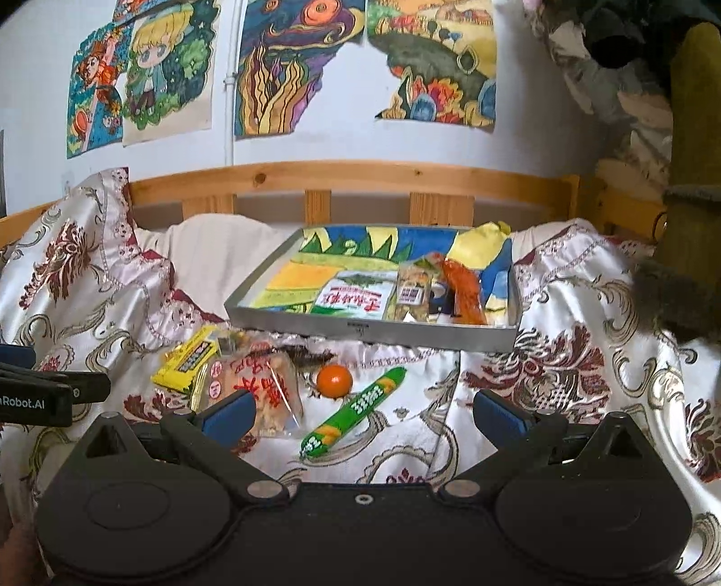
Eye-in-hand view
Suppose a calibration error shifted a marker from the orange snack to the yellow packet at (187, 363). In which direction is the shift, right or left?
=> left
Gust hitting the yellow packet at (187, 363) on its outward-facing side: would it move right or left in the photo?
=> right
